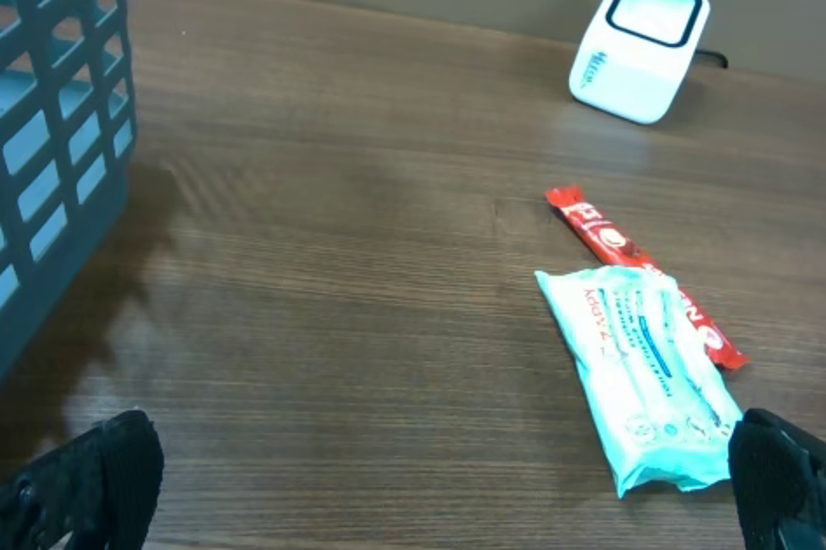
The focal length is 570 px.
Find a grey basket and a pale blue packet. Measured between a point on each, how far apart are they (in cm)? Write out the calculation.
Grey basket: pixel (14, 107), depth ≈ 19.0 cm
Pale blue packet: pixel (666, 412), depth ≈ 25.3 cm
Gap across the image ≈ 27.3 cm
Depth gap = 25.3 − 19.0 = 6.3 cm
Straight-line distance = √(gap across the image² + depth gap²) = √(27.3² + 6.3²) = 28.0 cm
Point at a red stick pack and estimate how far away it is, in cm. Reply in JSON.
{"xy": [615, 248], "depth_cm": 35.0}
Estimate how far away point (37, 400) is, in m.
0.233
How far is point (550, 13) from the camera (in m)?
0.584
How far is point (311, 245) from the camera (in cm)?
32.5
